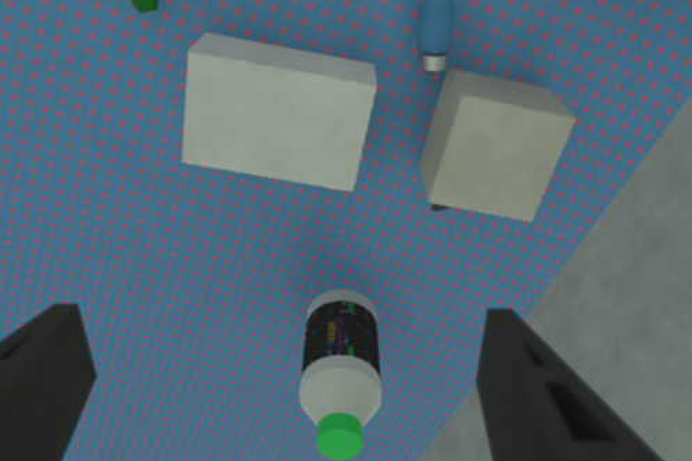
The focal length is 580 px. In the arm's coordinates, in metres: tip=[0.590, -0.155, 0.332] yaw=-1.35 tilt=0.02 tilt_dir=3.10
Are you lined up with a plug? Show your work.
Plug: at (436, 32)
Where the gripper would land: (331, 6)
Error right in the picture ≈ 0.063 m
Error up in the picture ≈ -0.011 m
Picture right, in the arm's axes = (cos(yaw), sin(yaw)) = (cos(-1.35), sin(-1.35)) = (0.219, -0.976)
Picture up, in the arm's axes = (-sin(yaw), cos(yaw)) = (0.976, 0.219)
Move = error right × picture right + error up × picture up = 0.063 × (0.219, -0.976) + (-0.011) × (0.976, 0.219) = (0.003, -0.064) m
Target = tip + move = (0.590, -0.155) + (0.003, -0.064) = (0.593, -0.219) m
Distance to move = √(0.003² + (-0.064)²) = 0.064 m
Lined up (within 0.02 m)? 0.064 ≥ 0.02, so no
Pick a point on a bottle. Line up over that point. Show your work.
Bottle: at (340, 371)
Where the gripper would land: (331, 6)
Error right in the picture ≈ 0.008 m
Error up in the picture ≈ -0.221 m
Picture right, in the arm's axes = (cos(yaw), sin(yaw)) = (cos(-1.35), sin(-1.35)) = (0.219, -0.976)
Picture up, in the arm's axes = (-sin(yaw), cos(yaw)) = (0.976, 0.219)
Move = error right × picture right + error up × picture up = 0.008 × (0.219, -0.976) + (-0.221) × (0.976, 0.219) = (-0.214, -0.056) m
Target = tip + move = (0.590, -0.155) + (-0.214, -0.056) = (0.376, -0.211) m
Distance to move = √((-0.214)² + (-0.056)²) = 0.221 m
Lined up before the move (within 0.02 m)? 0.221 ≥ 0.02, so no
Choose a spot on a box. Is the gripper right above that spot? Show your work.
Box: at (276, 111)
Where the gripper would land: (331, 6)
Error right in the picture ≈ -0.032 m
Error up in the picture ≈ -0.052 m
Picture right, in the arm's axes = (cos(yaw), sin(yaw)) = (cos(-1.35), sin(-1.35)) = (0.219, -0.976)
Picture up, in the arm's axes = (-sin(yaw), cos(yaw)) = (0.976, 0.219)
Move = error right × picture right + error up × picture up = -0.032 × (0.219, -0.976) + (-0.052) × (0.976, 0.219) = (-0.058, 0.020) m
Target = tip + move = (0.590, -0.155) + (-0.058, 0.020) = (0.532, -0.135) m
Distance to move = √((-0.058)² + 0.020²) = 0.061 m
Lined up (within 0.02 m)? 0.061 ≥ 0.02, so no
